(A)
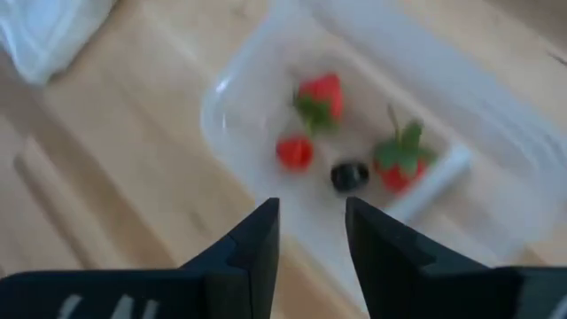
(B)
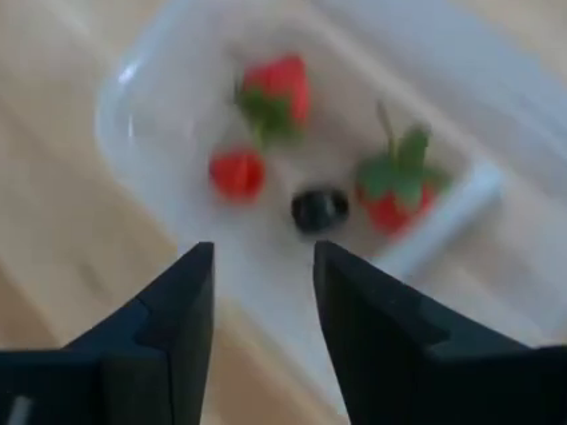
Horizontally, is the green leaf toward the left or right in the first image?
Right.
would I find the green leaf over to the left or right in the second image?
Right.
